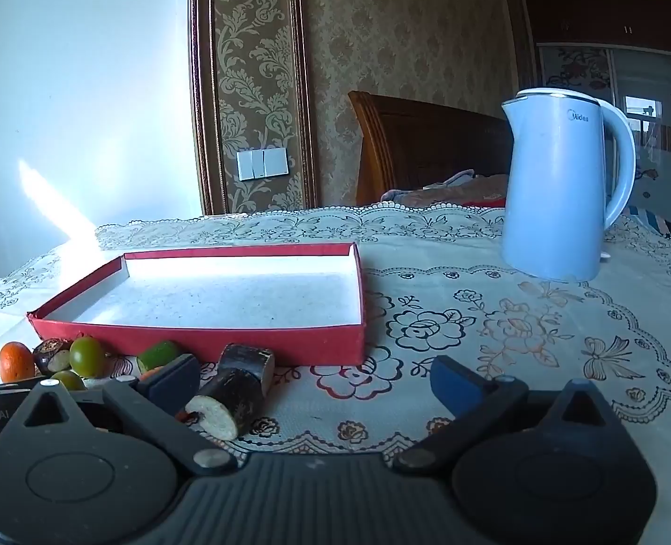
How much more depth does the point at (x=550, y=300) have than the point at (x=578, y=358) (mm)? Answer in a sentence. The depth gap between the point at (x=578, y=358) and the farther point at (x=550, y=300) is 87mm.
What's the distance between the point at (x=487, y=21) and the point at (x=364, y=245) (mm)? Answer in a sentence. A string stretched from the point at (x=487, y=21) to the point at (x=364, y=245) would measure 2434mm.
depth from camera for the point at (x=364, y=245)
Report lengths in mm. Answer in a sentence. The camera sees the point at (x=364, y=245) at a depth of 498mm.
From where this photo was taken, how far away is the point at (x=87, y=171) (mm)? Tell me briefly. The point at (x=87, y=171) sits 771mm from the camera.
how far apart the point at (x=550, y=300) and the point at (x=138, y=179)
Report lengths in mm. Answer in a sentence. A straight line from the point at (x=550, y=300) to the point at (x=138, y=179) would be 1013mm long.
